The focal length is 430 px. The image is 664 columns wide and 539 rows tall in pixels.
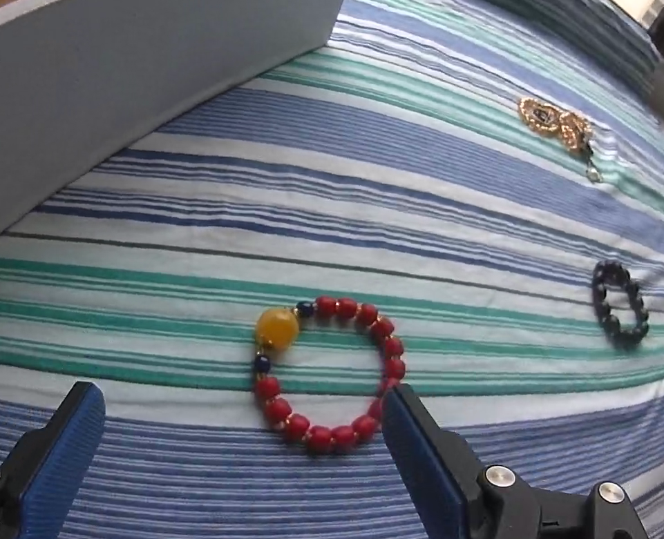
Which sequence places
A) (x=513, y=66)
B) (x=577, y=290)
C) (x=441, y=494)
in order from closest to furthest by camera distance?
(x=441, y=494) → (x=577, y=290) → (x=513, y=66)

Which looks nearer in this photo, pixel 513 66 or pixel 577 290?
pixel 577 290

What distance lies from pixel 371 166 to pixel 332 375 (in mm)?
126

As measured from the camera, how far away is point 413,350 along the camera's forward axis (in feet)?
0.626

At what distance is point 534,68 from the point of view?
451 mm

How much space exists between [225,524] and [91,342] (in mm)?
85

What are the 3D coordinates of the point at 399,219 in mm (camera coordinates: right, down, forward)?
(37, -27, 228)

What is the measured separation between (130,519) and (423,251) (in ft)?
0.600

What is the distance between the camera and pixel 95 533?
108mm

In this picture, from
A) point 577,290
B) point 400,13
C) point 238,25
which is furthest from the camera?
point 400,13

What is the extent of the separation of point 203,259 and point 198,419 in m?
0.069

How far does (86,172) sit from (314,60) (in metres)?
0.184

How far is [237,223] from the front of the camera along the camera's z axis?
19.0 cm

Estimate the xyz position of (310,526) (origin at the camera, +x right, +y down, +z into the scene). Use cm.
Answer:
(-0.4, 9.4, 13.7)

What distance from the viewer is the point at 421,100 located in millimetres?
302

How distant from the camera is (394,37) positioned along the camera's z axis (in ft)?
1.139

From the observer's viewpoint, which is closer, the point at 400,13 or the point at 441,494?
the point at 441,494

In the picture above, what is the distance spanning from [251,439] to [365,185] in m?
0.146

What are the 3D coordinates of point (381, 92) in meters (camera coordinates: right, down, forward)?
(0.040, -0.126, 0.288)

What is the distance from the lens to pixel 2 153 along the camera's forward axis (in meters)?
0.122

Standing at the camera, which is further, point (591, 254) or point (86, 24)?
point (591, 254)

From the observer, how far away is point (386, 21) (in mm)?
364

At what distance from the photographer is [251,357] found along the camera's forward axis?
0.163 meters
